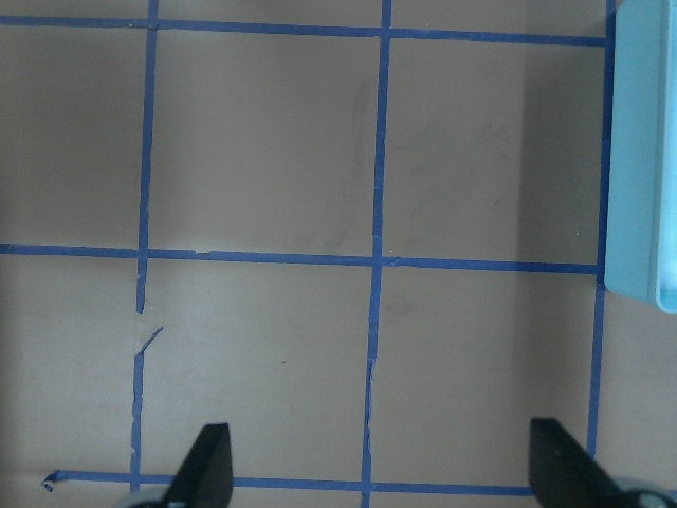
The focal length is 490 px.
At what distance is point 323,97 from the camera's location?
1.694 feet

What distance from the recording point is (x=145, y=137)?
1.691 feet

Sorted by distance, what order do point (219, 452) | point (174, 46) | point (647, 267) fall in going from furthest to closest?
point (174, 46) > point (647, 267) > point (219, 452)

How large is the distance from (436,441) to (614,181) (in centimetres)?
32.9

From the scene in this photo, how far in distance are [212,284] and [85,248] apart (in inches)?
5.45

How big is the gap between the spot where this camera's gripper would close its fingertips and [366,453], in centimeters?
39.8

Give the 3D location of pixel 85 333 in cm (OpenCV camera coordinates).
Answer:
(-27.0, 8.4, 52.0)

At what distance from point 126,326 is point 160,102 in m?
0.239

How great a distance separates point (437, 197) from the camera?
52.0 centimetres

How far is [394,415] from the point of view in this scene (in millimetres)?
525

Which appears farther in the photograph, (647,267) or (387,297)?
(387,297)

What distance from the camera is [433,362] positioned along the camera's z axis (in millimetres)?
524

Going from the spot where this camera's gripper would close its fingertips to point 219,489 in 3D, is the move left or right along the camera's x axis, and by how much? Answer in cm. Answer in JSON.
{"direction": "left", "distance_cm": 4.4}

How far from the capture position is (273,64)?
0.515 meters

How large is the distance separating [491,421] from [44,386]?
477 millimetres

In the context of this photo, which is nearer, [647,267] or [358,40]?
[647,267]

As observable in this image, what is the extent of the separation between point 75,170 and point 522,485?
0.580m

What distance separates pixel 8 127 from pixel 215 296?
280 mm

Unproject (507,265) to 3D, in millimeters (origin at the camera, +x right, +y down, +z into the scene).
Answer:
(177, 12, 522)

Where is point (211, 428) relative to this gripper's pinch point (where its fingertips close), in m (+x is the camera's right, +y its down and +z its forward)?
(-0.049, -0.007, -0.018)

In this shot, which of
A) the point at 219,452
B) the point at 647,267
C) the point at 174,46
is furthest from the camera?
the point at 174,46

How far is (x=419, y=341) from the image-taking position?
20.60 inches

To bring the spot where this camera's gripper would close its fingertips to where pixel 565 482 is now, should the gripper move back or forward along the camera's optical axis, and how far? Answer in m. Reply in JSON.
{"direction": "back", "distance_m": 0.038}

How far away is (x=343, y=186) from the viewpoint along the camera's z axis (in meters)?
0.519

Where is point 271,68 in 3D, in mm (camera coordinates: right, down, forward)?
(-73, -195, 515)

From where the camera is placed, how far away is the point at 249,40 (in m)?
0.514

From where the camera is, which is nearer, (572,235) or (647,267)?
(647,267)
